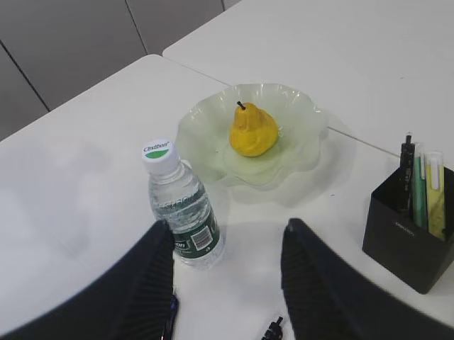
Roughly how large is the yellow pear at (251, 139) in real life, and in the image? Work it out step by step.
Real span ≈ 7.0 cm
Opposite edges: (247, 156), (260, 109)
Span in pixels = sqrt((260 - 247)^2 + (156 - 109)^2) = 49 px
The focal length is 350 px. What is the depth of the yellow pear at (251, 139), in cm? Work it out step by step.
Distance from the camera = focal length * real span / span in pixels = 350 * 7.0 / 49 = 50.0 cm
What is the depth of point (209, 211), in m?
0.374
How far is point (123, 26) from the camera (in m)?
1.270
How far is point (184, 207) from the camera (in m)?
0.344
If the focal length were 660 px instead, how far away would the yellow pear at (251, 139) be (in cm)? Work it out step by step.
Distance from the camera = focal length * real span / span in pixels = 660 * 7.0 / 49 = 94.3 cm
